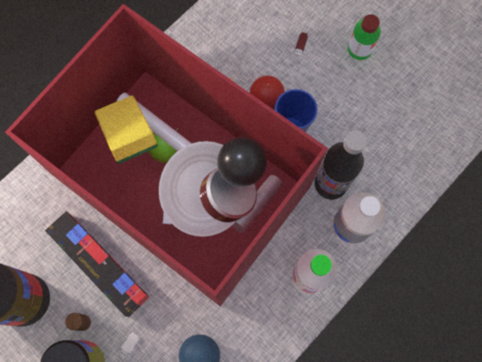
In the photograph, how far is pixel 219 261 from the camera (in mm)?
1018

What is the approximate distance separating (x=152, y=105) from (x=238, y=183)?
316 mm

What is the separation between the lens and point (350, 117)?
3.582 feet

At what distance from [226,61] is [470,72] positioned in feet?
1.503

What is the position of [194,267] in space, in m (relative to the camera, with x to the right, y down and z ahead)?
(-0.079, 0.147, 1.015)

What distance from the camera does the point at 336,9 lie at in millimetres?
1150

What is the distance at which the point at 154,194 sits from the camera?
1.048m

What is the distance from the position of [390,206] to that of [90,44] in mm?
569

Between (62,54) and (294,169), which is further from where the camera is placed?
(62,54)

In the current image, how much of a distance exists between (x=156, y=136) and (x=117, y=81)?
12.4 cm

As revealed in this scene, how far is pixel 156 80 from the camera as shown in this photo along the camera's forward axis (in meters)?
1.106

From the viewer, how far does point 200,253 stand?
102.1 cm

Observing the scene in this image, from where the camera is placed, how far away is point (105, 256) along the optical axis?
982 millimetres

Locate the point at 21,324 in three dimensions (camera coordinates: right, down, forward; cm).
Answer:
(-35.2, 23.0, 95.4)

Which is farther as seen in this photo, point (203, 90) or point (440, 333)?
point (440, 333)

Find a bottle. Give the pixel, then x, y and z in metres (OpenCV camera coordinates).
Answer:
(314, 271), at (0.107, 0.133, 0.870)

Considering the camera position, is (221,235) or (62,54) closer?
(221,235)

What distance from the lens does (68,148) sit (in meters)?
1.037

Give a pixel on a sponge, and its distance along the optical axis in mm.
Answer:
(126,129), 919 mm
